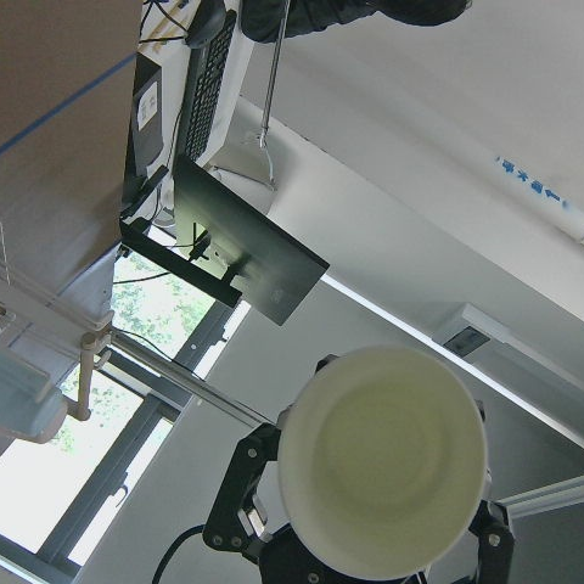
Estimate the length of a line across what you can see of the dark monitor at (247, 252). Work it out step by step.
Real size ≈ 31.5 cm
Opposite edges: (174, 197), (305, 296)
Size in pixels = √((305 − 174)² + (296 − 197)²) = 164 px
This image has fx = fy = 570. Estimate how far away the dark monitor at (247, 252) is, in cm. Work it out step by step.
Distance = focal length × real size ÷ size in pixels = 570 × 31.5 ÷ 164 = 109.5 cm
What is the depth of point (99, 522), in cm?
234.3
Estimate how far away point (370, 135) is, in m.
2.42
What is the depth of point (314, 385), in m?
0.28
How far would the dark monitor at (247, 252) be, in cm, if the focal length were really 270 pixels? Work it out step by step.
Distance = focal length × real size ÷ size in pixels = 270 × 31.5 ÷ 164 = 51.9 cm
